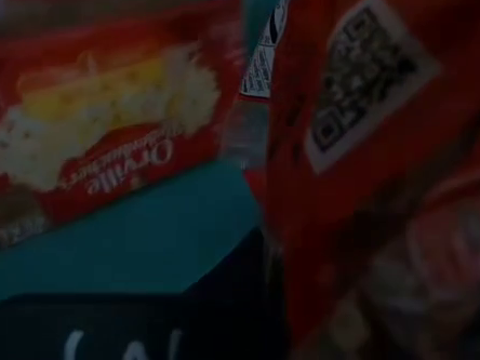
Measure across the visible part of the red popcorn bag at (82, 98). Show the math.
Physical size: about 9.3 cm
Endpoints: (70, 29), (101, 204)
Size in pixels = sqrt((101 - 70)^2 + (204 - 29)^2) = 178 px
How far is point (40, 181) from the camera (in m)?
0.170
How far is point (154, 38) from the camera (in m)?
0.171
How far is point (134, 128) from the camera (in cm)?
18.6
